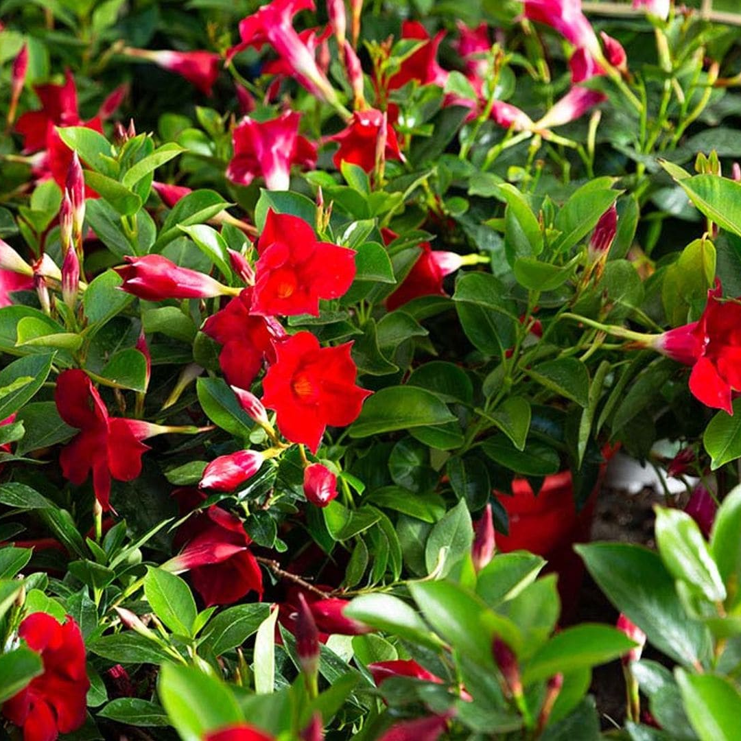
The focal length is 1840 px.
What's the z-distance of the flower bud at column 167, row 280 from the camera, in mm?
about 812 mm
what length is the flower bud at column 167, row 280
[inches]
about 2.2 in
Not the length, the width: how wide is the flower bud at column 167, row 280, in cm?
about 1.8 cm
